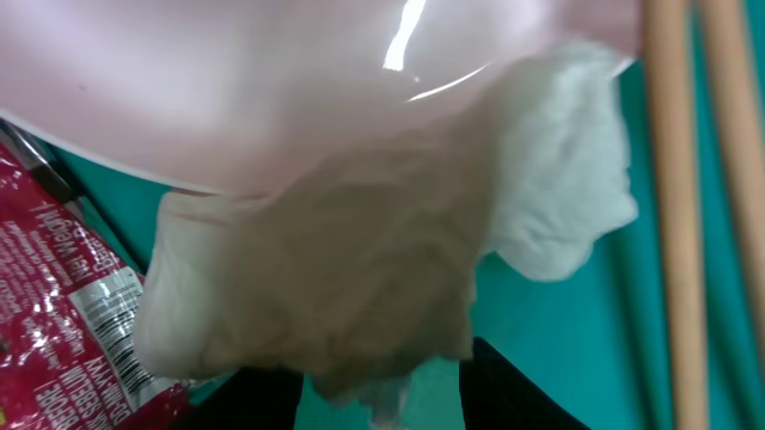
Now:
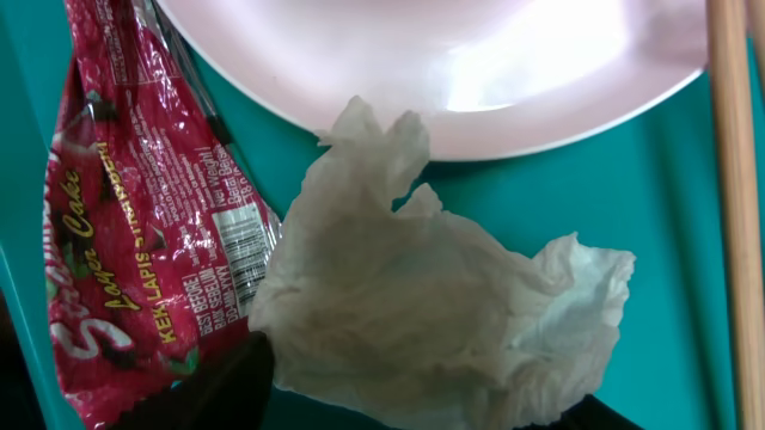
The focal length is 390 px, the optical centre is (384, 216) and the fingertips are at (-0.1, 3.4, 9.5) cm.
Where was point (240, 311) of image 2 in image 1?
[133, 403]
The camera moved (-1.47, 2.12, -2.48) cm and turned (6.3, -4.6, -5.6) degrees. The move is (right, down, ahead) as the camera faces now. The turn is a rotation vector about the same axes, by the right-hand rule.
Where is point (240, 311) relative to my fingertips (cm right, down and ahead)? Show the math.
Same point in image 1: (133, 403)
Lens distortion: small
With the camera's turn undone = (133, 403) rotated by (-6.3, 4.6, 5.6) degrees = (144, 423)
Parallax in y = 423 - 311 = 112 px
Pixels from centre = 423 - 216 = 207 px
Depth = (focal length * move down - pixels from centre * move ahead) / parallax = (390 * 2.12 - 207 * (-2.48)) / 112 = (826.8 - (-513.36)) / 112 = 1340.16 / 112 = 12.0 cm
Right of the camera = (x - centre x) * depth / focal length = (240 - 384) * 12.0 / 390 = -4.4 cm
Down from the camera = (y - centre y) * depth / focal length = (311 - 216) * 12.0 / 390 = 2.9 cm
From the fingertips = (right, down, depth) - fingertips = (-4.4, 2.9, 12.0) - (-0.1, 3.4, 9.5) = (-4.3, -0.5, 2.5) cm
Would the fingertips close on that exact spot? no
